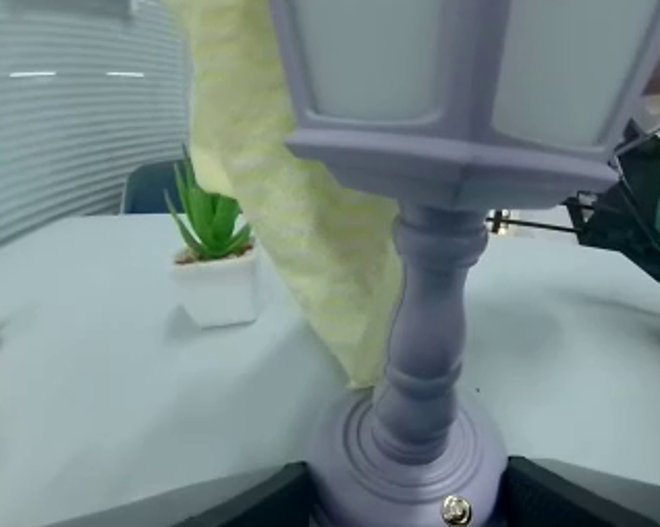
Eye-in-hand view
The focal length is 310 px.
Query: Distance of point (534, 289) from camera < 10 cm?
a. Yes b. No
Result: b
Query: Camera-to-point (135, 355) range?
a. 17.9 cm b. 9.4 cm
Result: a
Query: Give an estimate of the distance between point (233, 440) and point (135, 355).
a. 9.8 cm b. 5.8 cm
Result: a
